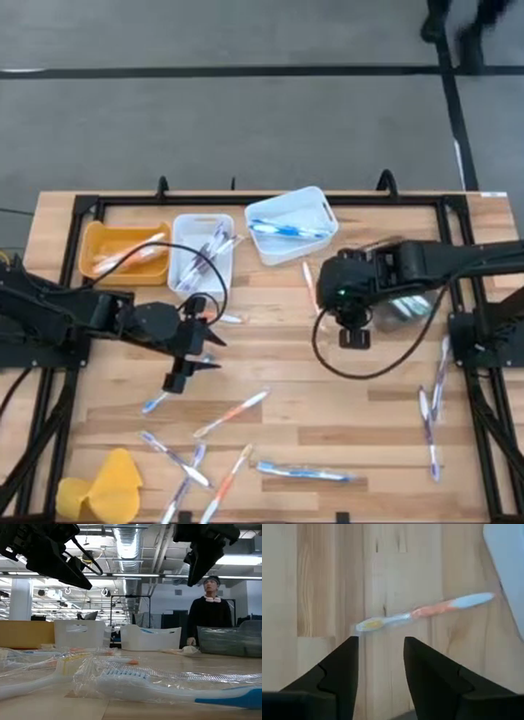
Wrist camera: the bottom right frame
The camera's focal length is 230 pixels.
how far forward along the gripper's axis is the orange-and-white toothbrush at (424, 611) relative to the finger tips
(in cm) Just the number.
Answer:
16
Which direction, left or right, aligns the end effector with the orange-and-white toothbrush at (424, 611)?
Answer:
right
